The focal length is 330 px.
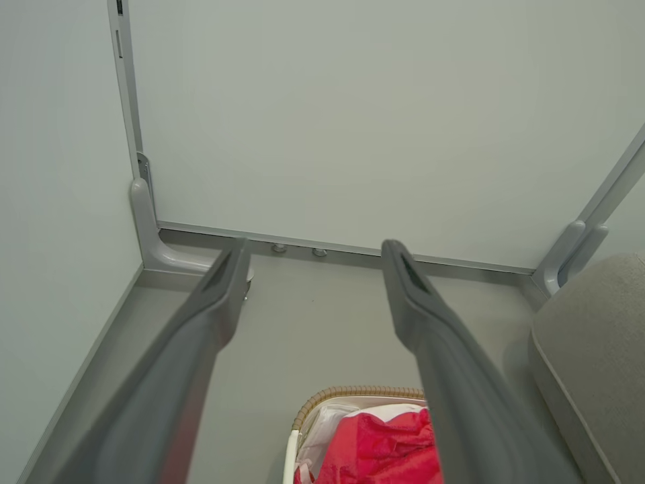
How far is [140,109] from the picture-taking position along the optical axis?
55.4 cm

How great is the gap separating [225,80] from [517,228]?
706 millimetres

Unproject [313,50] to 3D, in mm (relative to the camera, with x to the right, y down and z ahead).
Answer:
(-14, -315, 518)

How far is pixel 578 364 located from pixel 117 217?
74.7 centimetres

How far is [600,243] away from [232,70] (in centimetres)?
91.6

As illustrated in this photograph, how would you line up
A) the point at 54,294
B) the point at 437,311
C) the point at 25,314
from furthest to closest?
the point at 54,294 > the point at 25,314 > the point at 437,311

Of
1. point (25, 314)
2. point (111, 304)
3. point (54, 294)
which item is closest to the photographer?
point (25, 314)

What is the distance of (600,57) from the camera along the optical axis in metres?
0.552

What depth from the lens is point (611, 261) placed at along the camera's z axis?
522 millimetres

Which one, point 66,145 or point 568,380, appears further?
point 568,380

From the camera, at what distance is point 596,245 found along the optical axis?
798mm

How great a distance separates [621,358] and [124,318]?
0.799 m

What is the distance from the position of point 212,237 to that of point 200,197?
154 millimetres

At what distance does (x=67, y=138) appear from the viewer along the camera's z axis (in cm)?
33.7

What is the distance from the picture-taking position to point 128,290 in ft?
1.827

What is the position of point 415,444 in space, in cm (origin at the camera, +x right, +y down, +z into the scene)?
(10.9, 23.6, 38.6)

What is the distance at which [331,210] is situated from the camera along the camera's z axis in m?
0.715

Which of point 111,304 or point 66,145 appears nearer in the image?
point 66,145

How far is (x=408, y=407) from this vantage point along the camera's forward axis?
42.5 centimetres

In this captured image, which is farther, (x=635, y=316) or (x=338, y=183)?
(x=338, y=183)

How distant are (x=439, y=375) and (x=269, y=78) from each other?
57.4 centimetres

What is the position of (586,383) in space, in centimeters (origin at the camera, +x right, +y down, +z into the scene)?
(39.7, 21.3, 49.7)

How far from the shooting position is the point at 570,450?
52.7 cm
